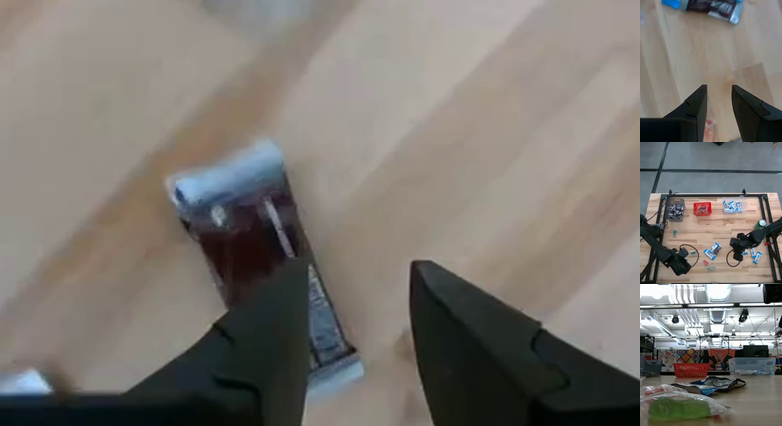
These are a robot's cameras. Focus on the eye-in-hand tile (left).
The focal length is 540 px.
<question>Can you tell me the distance from the gripper's fingers to the dark brown mini bar located at (259, 244)? Measure in inches. Digits only.</question>
<answer>1.7</answer>
